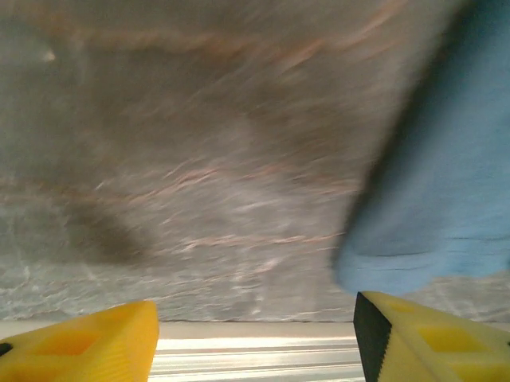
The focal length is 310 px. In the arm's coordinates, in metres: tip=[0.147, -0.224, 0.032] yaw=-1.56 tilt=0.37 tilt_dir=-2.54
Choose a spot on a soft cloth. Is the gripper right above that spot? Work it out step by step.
Soft cloth: pixel (431, 219)
Spot straight below the gripper: (242, 252)
Error right in the picture: about 0.069 m
Error up in the picture: about 0.003 m
Picture right, in the arm's axes = (cos(yaw), sin(yaw)) = (cos(-1.56), sin(-1.56)) = (0.011, -1.000)
Picture up, in the arm's axes = (-sin(yaw), cos(yaw)) = (1.000, 0.011)
Move = error right * picture right + error up * picture up = 0.069 * (0.011, -1.000) + 0.003 * (1.000, 0.011) = (0.004, -0.069) m
New position = tip + move = (0.147, -0.224) + (0.004, -0.069) = (0.151, -0.293) m
Length of the move = sqrt(0.004^2 + (-0.069)^2) = 0.069 m
Lined up (within 0.02 m)? 0.069 >= 0.02, so no
